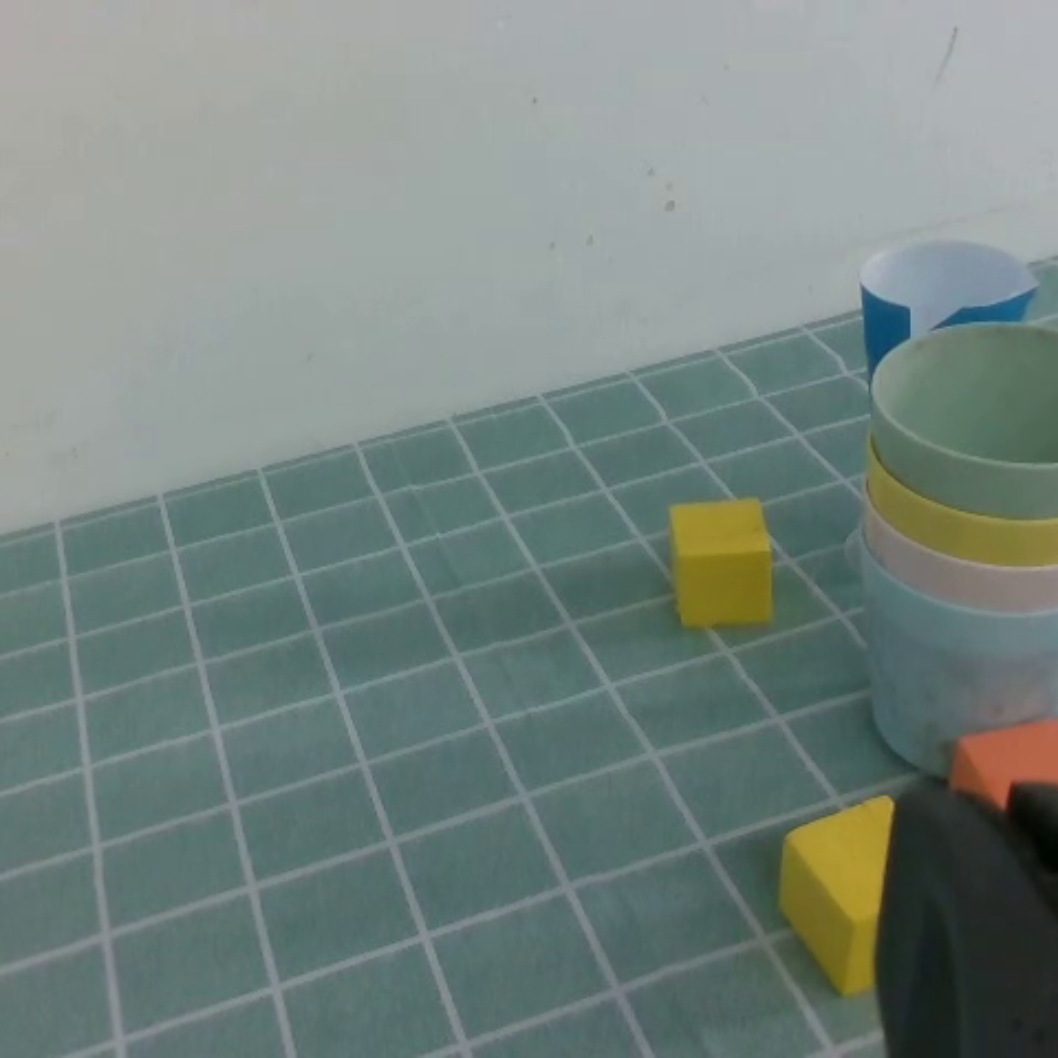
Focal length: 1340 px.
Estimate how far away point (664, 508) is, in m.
0.606
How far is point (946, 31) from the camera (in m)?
0.664
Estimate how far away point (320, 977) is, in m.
0.422
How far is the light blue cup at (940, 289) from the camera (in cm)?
48.7
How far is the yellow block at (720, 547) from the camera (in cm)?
54.1
